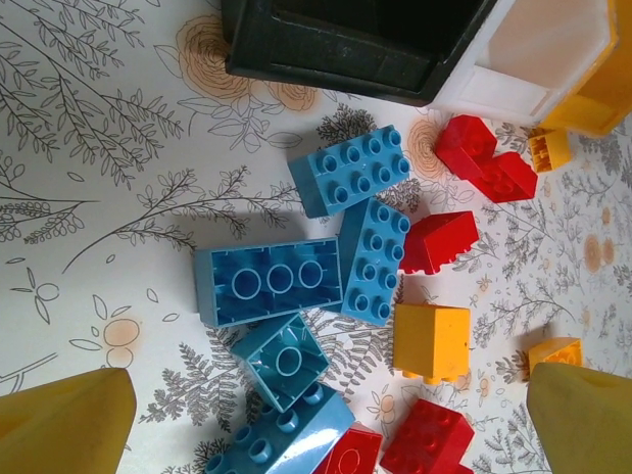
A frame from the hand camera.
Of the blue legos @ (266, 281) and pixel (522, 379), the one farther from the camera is pixel (522, 379).
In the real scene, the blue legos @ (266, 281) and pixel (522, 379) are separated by 259 millimeters, point to point.
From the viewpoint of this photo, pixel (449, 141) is 260 millimeters away.
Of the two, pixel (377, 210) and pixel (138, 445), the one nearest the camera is pixel (138, 445).
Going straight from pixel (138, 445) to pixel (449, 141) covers 239 millimeters.
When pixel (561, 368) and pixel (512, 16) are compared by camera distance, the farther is pixel (512, 16).
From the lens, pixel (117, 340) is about 159 millimeters away.
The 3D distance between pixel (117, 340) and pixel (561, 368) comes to 152 millimeters.
